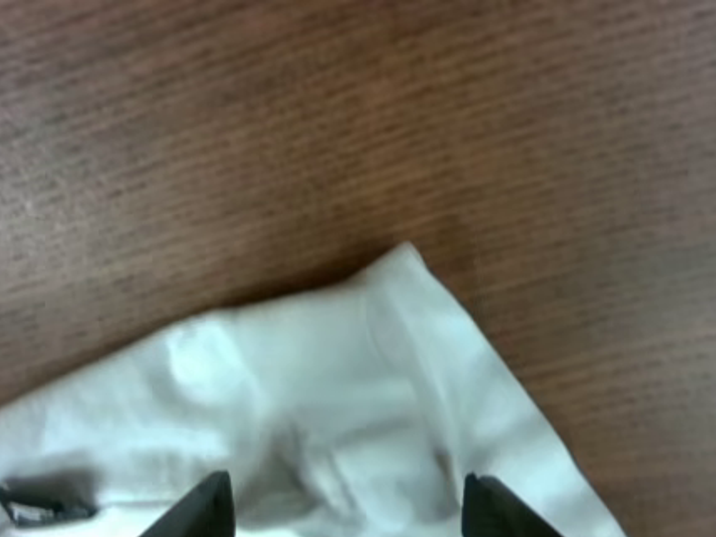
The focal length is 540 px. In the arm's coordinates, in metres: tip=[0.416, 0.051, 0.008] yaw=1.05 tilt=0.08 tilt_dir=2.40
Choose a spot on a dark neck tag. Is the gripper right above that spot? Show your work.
Dark neck tag: at (39, 501)
Going straight down, the gripper lands at: (359, 443)
Gap right in the image ≈ -0.070 m
Gap up in the image ≈ -0.016 m
Image right, in the arm's axes = (cos(yaw), sin(yaw)) = (cos(1.05), sin(1.05)) = (0.498, 0.867)
Image up, in the arm's axes = (-sin(yaw), cos(yaw)) = (-0.867, 0.498)
Move = gap right × image right + gap up × image up = -0.070 × (0.498, 0.867) + (-0.016) × (-0.867, 0.498) = (-0.021, -0.069) m
Target = tip + move = (0.416, 0.051) + (-0.021, -0.069) = (0.395, -0.018) m
Length of the move = √((-0.021)² + (-0.069)²) = 0.072 m
Lined up (within 0.02 m)? 0.072 ≥ 0.02, so no
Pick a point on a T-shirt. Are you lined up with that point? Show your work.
T-shirt: at (407, 276)
Going straight down, the gripper lands at: (359, 443)
Gap right in the image ≈ 0.007 m
Gap up in the image ≈ 0.035 m
Image right, in the arm's axes = (cos(yaw), sin(yaw)) = (cos(1.05), sin(1.05)) = (0.498, 0.867)
Image up, in the arm's axes = (-sin(yaw), cos(yaw)) = (-0.867, 0.498)
Move = gap right × image right + gap up × image up = 0.007 × (0.498, 0.867) + 0.035 × (-0.867, 0.498) = (-0.027, 0.023) m
Target = tip + move = (0.416, 0.051) + (-0.027, 0.023) = (0.389, 0.074) m
Length of the move = √((-0.027)² + 0.023²) = 0.035 m
Lined up (within 0.02 m)? 0.035 ≥ 0.02, so no
